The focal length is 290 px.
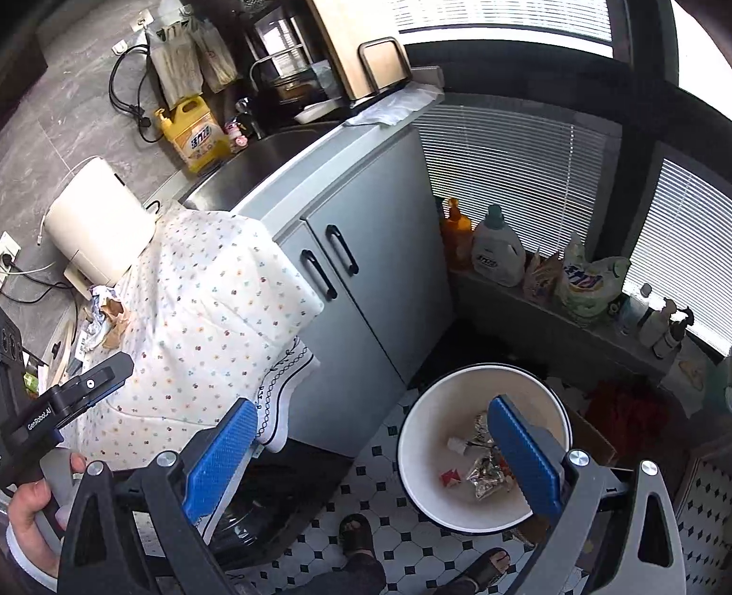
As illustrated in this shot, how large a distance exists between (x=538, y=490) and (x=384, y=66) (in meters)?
0.643

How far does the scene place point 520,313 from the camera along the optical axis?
812 millimetres

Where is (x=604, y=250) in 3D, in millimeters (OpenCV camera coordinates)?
(605, -131, 556)

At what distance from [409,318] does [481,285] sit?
24.8 cm

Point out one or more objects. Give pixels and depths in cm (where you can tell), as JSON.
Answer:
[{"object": "bin", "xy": [466, 393], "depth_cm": 43.9}, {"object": "grey cabinet", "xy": [371, 255], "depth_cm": 58.9}, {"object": "red-and-white scrap", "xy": [450, 476], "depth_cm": 48.7}, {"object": "white appliance", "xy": [100, 226]}, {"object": "yellow detergent jug", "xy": [195, 136], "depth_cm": 61.4}]

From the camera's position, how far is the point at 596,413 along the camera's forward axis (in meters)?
0.706

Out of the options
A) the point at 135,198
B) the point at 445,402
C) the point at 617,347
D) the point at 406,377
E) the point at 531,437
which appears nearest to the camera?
the point at 531,437

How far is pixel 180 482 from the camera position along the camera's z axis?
5.8 cm

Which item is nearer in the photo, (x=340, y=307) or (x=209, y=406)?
(x=209, y=406)

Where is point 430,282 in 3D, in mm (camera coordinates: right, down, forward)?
(185, -44, 830)

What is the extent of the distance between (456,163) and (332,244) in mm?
464

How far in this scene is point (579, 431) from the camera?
1.630 ft

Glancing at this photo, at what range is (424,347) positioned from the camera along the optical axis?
3.269 feet

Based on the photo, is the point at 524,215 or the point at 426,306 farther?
the point at 426,306

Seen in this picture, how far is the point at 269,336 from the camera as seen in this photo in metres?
0.419

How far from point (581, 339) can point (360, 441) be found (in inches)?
31.43

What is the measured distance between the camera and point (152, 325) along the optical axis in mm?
311

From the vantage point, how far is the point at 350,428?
32.79 inches
